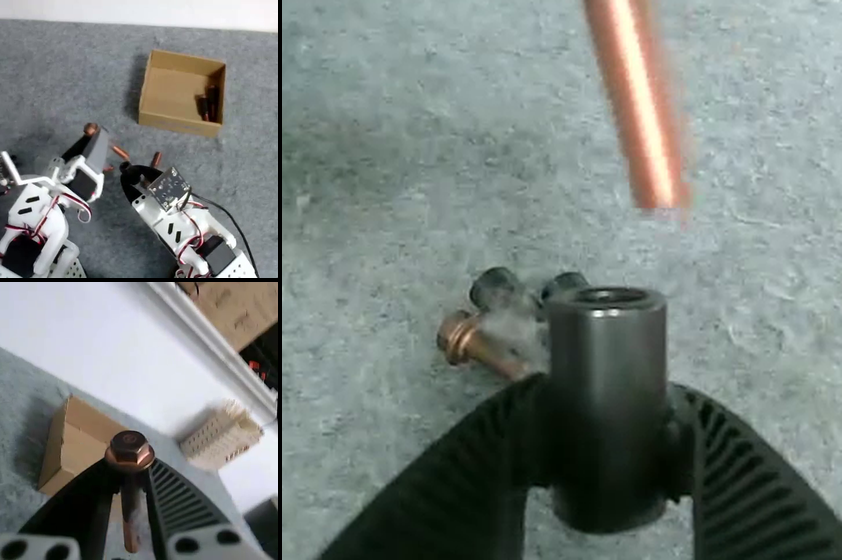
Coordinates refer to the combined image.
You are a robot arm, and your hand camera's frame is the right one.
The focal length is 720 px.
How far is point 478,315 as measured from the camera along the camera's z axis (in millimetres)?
265

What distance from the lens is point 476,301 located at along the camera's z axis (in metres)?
0.27

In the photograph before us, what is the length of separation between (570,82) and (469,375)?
185 mm

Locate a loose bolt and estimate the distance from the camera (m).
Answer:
[456, 338], 0.254 m

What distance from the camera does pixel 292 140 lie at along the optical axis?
33.6cm

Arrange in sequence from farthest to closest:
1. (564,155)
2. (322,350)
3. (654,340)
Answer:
(564,155), (322,350), (654,340)

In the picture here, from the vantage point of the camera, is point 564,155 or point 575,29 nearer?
point 564,155

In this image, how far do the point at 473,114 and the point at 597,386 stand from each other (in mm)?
264

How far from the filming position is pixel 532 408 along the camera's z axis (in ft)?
0.38

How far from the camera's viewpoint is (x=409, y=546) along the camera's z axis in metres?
0.09

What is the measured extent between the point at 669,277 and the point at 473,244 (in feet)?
0.26

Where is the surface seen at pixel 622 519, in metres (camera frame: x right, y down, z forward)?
(0.010, 0.038, 0.116)

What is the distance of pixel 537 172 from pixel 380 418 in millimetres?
134

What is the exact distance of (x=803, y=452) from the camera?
23.6cm

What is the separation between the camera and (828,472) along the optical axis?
0.23 metres

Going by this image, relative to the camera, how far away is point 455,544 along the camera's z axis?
0.09 meters

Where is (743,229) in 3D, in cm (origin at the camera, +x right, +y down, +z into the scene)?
(7.9, -2.2, 30.8)

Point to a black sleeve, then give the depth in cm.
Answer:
[605, 381], 11.2 cm

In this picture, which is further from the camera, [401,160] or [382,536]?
[401,160]
